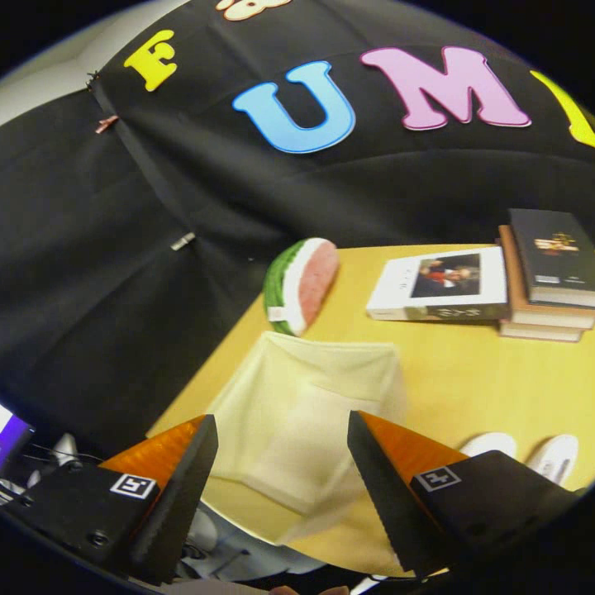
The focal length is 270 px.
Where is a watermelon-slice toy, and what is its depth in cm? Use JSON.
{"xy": [301, 285], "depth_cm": 57.4}
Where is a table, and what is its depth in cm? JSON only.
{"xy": [489, 372], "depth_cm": 31.7}
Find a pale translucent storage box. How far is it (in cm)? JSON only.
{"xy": [307, 413], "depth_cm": 42.2}
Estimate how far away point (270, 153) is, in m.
0.702
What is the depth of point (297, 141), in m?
0.636
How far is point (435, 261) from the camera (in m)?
0.496
